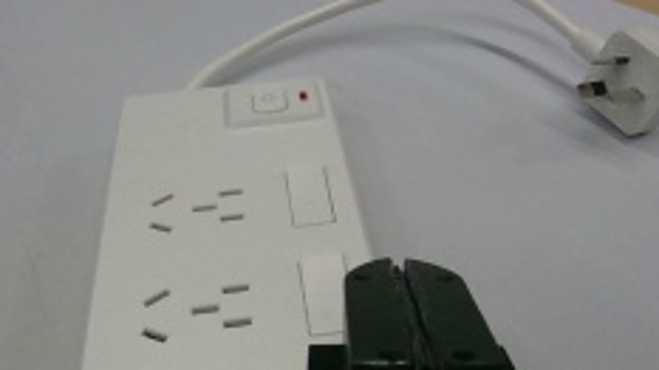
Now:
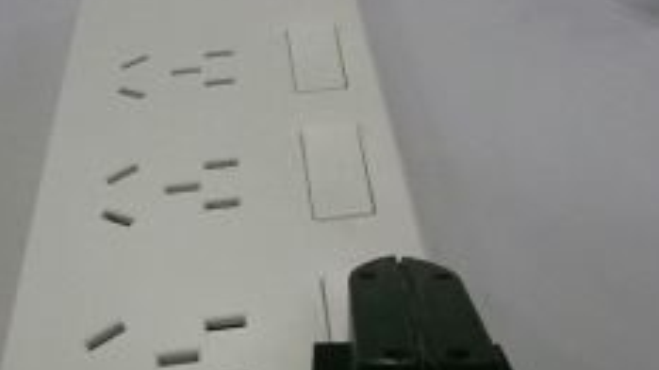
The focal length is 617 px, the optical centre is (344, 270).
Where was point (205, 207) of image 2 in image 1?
[223, 326]
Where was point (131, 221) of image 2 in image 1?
[165, 338]
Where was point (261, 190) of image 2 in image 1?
[268, 311]
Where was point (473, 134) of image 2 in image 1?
[439, 251]
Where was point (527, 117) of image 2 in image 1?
[483, 235]
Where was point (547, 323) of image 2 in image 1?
out of view
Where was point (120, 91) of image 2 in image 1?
[151, 226]
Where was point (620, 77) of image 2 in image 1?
[560, 199]
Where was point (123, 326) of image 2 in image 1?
out of view
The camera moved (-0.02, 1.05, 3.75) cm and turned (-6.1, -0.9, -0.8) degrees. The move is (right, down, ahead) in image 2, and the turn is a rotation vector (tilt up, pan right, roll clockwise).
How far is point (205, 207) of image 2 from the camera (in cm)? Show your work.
In image 1: (223, 326)
Lens distortion: small
Without the rotation = (223, 326) rotated by (6.1, 0.9, 0.8) degrees = (233, 258)
Disparity in y = 258 − 207 = 51 px
Pixels from centre = 258 − 270 = -12 px
Depth = (focal length × move down − pixels from centre × move ahead) / disparity = (617 × 1.05 − (-12) × 3.75) / 51 = (647.85 − (-45)) / 51 = 692.85 / 51 = 13.6 cm
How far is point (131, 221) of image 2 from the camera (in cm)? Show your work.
In image 1: (165, 338)
Lens distortion: small
Without the rotation = (165, 338) rotated by (6.1, 0.9, 0.8) degrees = (176, 269)
Disparity in y = 269 − 221 = 48 px
Pixels from centre = 269 − 270 = -1 px
Depth = (focal length × move down − pixels from centre × move ahead) / disparity = (617 × 1.05 − (-1) × 3.75) / 48 = (647.85 − (-3.75)) / 48 = 651.6 / 48 = 13.6 cm
